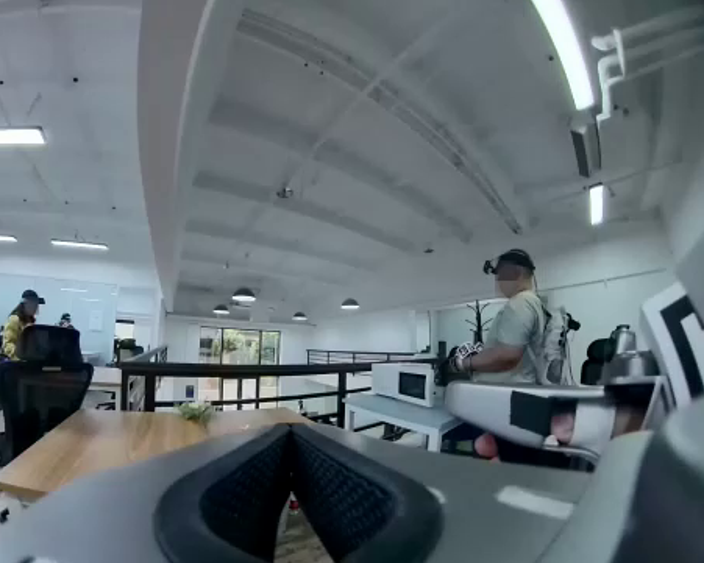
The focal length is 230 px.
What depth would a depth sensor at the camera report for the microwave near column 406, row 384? Around 1.68 m
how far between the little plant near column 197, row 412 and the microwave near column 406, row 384 Around 1.43 m
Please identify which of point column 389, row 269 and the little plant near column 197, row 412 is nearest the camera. The little plant near column 197, row 412
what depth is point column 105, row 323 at Around 3.38 m
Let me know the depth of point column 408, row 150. Around 3.18 m
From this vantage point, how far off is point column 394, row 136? Around 2.92 m
